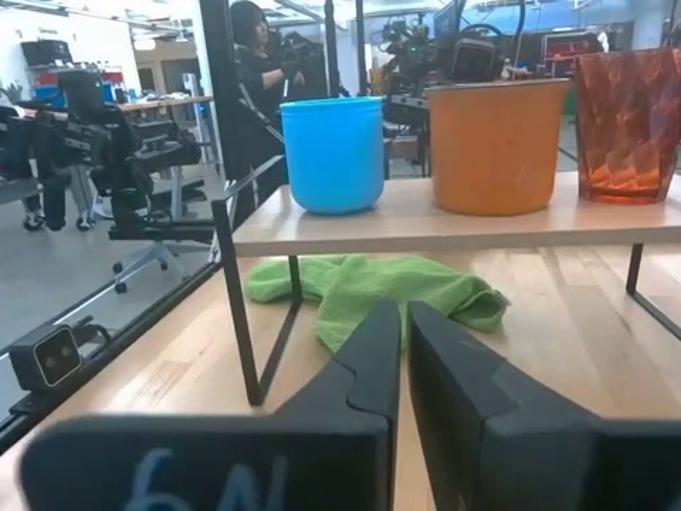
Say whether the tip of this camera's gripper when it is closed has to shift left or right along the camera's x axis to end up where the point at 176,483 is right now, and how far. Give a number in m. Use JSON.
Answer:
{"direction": "left", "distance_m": 0.026}

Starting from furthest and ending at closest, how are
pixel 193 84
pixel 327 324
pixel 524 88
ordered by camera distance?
1. pixel 193 84
2. pixel 327 324
3. pixel 524 88

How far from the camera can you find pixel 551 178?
1.188 ft

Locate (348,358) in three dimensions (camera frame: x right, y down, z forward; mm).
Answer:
(1, 18, 79)

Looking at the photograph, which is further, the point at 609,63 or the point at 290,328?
the point at 290,328

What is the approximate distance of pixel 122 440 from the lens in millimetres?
35

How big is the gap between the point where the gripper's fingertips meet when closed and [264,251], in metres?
0.244

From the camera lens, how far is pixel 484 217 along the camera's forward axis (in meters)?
0.358

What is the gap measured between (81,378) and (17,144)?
1.414 feet

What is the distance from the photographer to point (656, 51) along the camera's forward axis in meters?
0.326

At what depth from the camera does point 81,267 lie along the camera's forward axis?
295.7 cm

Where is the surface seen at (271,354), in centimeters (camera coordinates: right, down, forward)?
(-6.7, 9.7, 45.8)

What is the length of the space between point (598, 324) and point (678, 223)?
7.40 inches

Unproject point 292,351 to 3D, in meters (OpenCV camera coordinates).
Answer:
(-0.048, 0.097, 0.470)

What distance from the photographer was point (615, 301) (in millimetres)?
510

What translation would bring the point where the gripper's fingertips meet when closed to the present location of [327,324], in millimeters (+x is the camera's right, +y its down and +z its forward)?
(-27, 55, 388)

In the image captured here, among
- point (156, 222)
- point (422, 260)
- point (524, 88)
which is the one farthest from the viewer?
point (156, 222)

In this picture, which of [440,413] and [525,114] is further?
[525,114]

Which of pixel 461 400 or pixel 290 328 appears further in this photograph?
pixel 290 328

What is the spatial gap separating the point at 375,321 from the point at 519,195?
295mm

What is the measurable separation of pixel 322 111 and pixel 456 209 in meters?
0.130

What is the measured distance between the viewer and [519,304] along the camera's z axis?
20.65 inches

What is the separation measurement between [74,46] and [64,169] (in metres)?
3.902

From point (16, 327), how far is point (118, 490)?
8.927 feet

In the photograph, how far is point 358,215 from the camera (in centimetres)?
38.3

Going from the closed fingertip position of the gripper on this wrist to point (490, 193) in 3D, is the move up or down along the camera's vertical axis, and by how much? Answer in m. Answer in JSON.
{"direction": "up", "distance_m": 0.066}

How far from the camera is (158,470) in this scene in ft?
0.117
